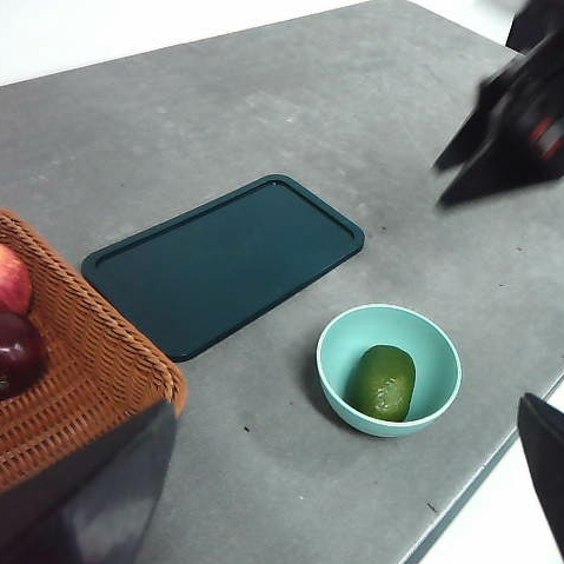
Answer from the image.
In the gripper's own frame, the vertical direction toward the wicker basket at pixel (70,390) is down.
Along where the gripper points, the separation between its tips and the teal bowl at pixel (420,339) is 32.4 cm.
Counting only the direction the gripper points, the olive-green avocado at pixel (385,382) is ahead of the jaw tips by 26.9 cm.
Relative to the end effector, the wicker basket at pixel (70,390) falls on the left.
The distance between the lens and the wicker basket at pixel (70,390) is 42.6 cm.
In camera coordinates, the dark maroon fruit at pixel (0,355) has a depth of 38.5 cm.
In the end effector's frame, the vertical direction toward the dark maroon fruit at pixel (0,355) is down.
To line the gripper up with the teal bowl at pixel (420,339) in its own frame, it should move 6.3 cm right and 14.3 cm down.
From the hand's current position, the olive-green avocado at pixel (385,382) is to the right.
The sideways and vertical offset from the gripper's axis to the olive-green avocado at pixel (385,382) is 2.8 cm right and 15.3 cm down.
